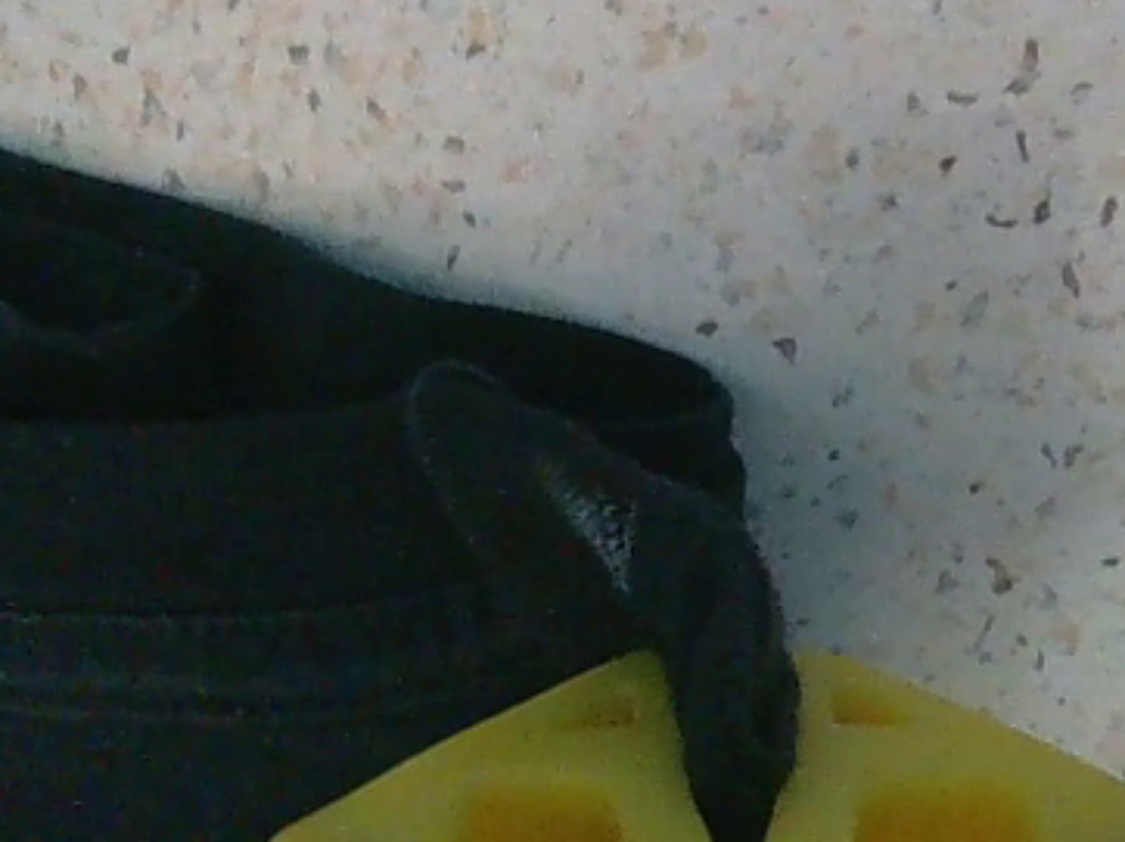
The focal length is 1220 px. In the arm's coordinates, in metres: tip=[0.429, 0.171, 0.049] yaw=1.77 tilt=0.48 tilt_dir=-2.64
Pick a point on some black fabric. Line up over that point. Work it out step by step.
Black fabric: pixel (101, 507)
Going straight down, the gripper lands at: (794, 600)
Offset right in the image ~ -0.069 m
Offset up in the image ~ 0.010 m
Image right, in the arm's axes = (cos(yaw), sin(yaw)) = (cos(1.77), sin(1.77)) = (-0.198, 0.980)
Image up, in the arm's axes = (-sin(yaw), cos(yaw)) = (-0.980, -0.198)
Move = offset right * image right + offset up * image up = -0.069 * (-0.198, 0.980) + 0.010 * (-0.980, -0.198) = (0.004, -0.070) m
Goal = tip + move = (0.429, 0.171) + (0.004, -0.070) = (0.433, 0.101) m
Distance to move = sqrt(0.004**2 + (-0.070)**2) = 0.070 m
Lined up before the move (within 0.02 m)? 0.070 >= 0.02, so no
